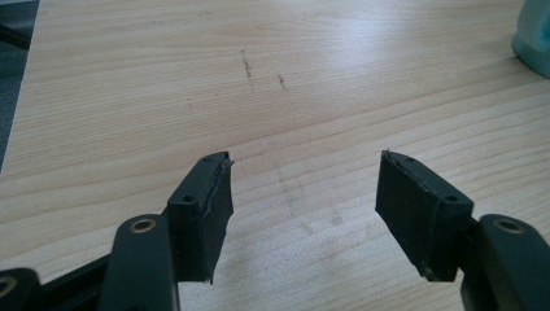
The range from the camera to the surface at <136, 182> is 15.6cm.
The range from the camera to the surface at <293, 222> is 14.6cm.
The range from the camera to the surface at <69, 47> is 21.0cm.
